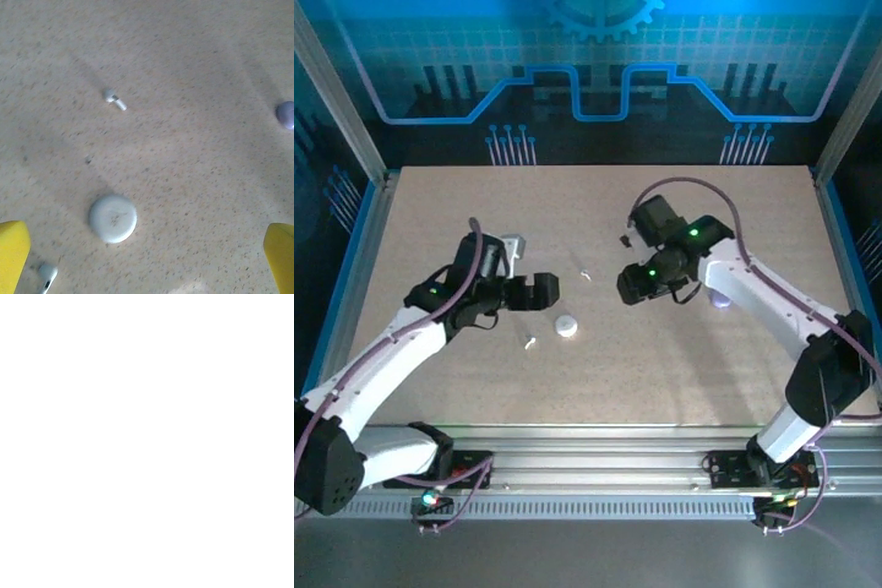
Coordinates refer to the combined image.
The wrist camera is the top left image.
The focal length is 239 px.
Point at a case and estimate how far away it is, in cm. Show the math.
Location: (113, 218)
Opposite edges: (96, 200), (130, 234)
Apparent span = sqrt((130 - 96)^2 + (234 - 200)^2) = 48 px
Real span ≈ 4.9 cm
Depth = focal length * real span / apparent span = 239 * 4.9 / 48 = 24.4 cm
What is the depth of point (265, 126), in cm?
39.3
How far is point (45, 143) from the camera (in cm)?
25.8
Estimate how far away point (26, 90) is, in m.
0.266
